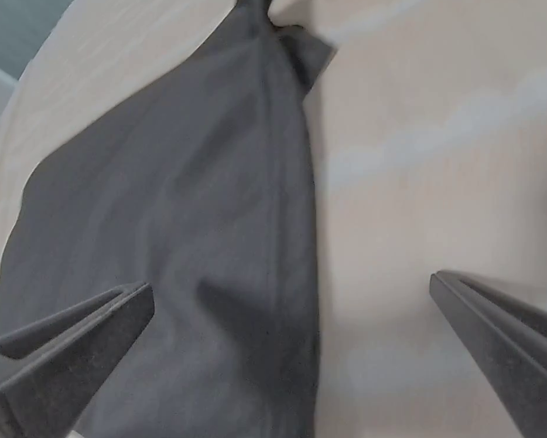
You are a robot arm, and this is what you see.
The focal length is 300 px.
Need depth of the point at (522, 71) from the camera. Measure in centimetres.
The camera sees the point at (522, 71) at a depth of 8.5 centimetres.
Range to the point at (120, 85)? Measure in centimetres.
The range from the camera to the point at (120, 85) is 26.7 centimetres.
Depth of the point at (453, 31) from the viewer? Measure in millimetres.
Measured from the camera, the point at (453, 31) is 103 millimetres away.
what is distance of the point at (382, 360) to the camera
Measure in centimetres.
The depth of the point at (382, 360) is 9.6 centimetres.
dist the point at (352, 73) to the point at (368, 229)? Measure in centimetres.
The distance from the point at (352, 73) to the point at (368, 229) is 7.4 centimetres.
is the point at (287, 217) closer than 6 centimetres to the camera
No
